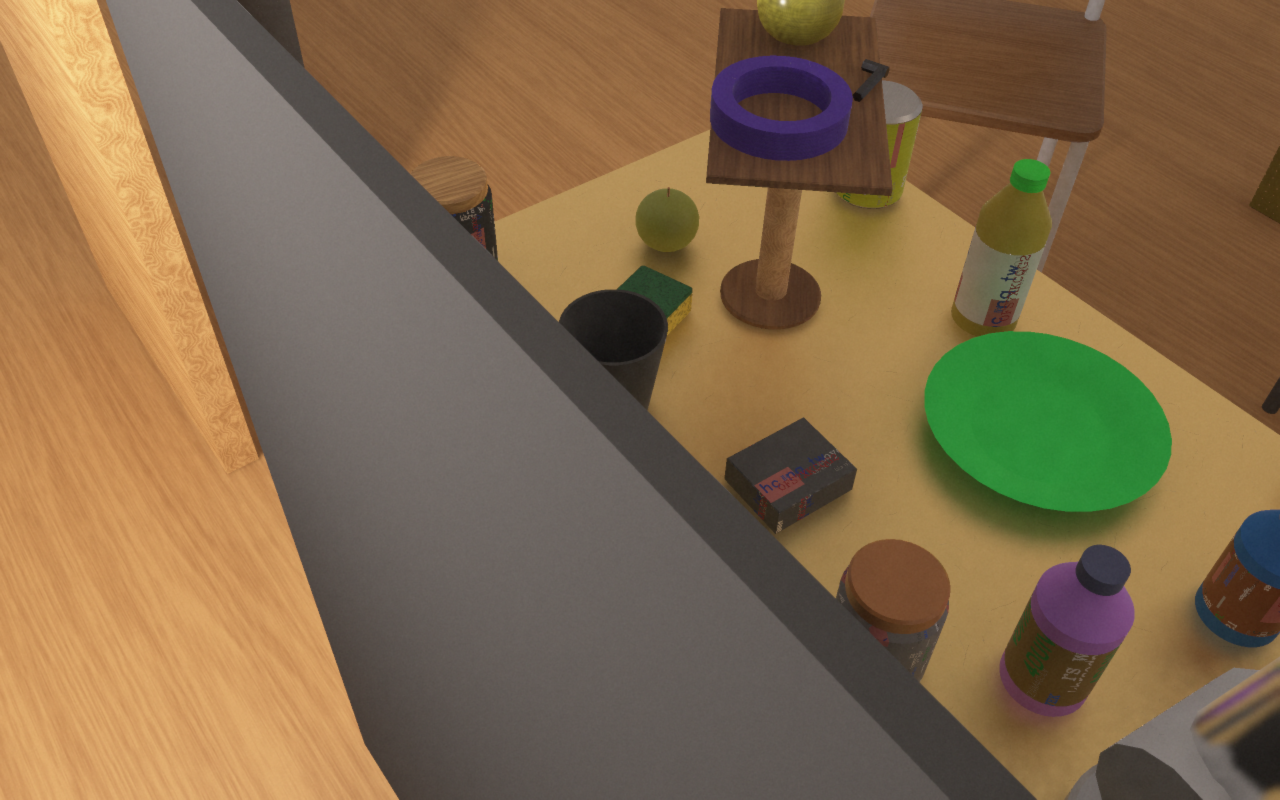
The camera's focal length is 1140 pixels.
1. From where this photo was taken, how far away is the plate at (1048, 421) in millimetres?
981
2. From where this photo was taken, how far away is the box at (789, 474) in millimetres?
905
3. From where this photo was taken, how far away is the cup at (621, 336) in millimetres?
981
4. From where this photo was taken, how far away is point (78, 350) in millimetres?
2184
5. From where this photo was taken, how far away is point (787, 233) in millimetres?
1015
